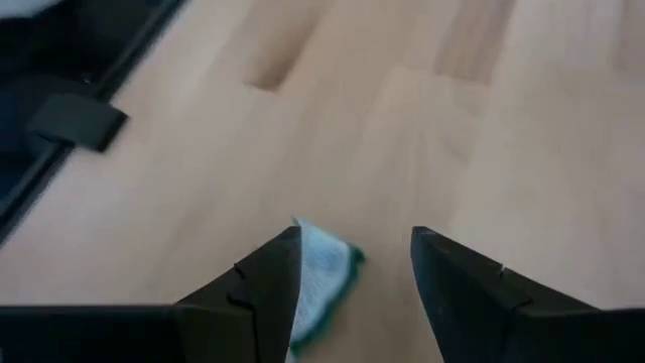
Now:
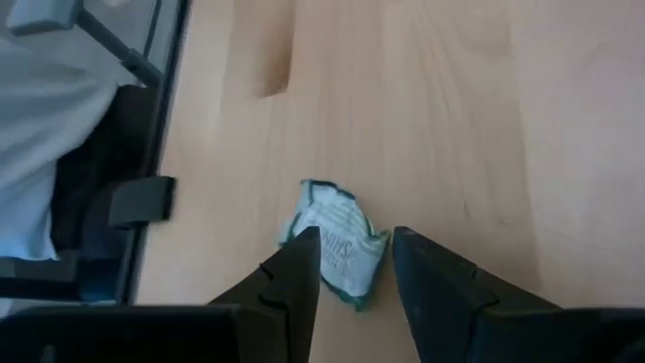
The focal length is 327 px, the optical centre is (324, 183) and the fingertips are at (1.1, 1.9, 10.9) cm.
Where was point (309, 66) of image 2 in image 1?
[306, 81]
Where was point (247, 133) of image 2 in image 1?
[221, 110]
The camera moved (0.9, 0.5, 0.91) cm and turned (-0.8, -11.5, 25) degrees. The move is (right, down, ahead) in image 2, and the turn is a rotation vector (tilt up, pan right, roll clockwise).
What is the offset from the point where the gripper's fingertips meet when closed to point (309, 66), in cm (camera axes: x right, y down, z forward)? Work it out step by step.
In image 1: (306, 81)
Lens distortion: small
Without the rotation = (306, 81) rotated by (0.8, 11.5, -25) degrees = (327, 80)
Disparity in x = 327 - 309 = 18 px
Pixels from centre = 327 - 324 = 3 px
Depth = (focal length · move right - pixels from centre · move ahead) / disparity = (327 · 0.9 - 3 · 0.91) / 18 = (294.3 - 2.73) / 18 = 291.57 / 18 = 16.2 cm
Right of the camera = (x - centre x) · depth / focal length = (309 - 324) · 16.2 / 327 = -0.7 cm
Down from the camera = (y - centre y) · depth / focal length = (66 - 183) · 16.2 / 327 = -5.8 cm
From the fingertips = (right, down, depth) - fingertips = (-0.7, -5.8, 16.2) - (1.1, 1.9, 10.9) = (-1.8, -7.7, 5.3) cm
Is that point where the fingertips would close? no
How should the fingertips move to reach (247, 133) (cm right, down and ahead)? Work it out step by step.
In image 1: (221, 110)
Lens distortion: small
Without the rotation = (221, 110) rotated by (0.8, 11.5, -25) degrees = (267, 143)
Disparity in x = 267 - 247 = 20 px
Pixels from centre = 267 - 324 = -57 px
Depth = (focal length · move right - pixels from centre · move ahead) / disparity = (327 · 0.9 - (-57) · 0.91) / 20 = (294.3 - (-51.87)) / 20 = 346.17 / 20 = 17.3 cm
Right of the camera = (x - centre x) · depth / focal length = (247 - 324) · 17.3 / 327 = -4.1 cm
Down from the camera = (y - centre y) · depth / focal length = (133 - 183) · 17.3 / 327 = -2.6 cm
From the fingertips = (right, down, depth) - fingertips = (-4.1, -2.6, 17.3) - (1.1, 1.9, 10.9) = (-5.2, -4.5, 6.4) cm
Is that point where the fingertips would close? no
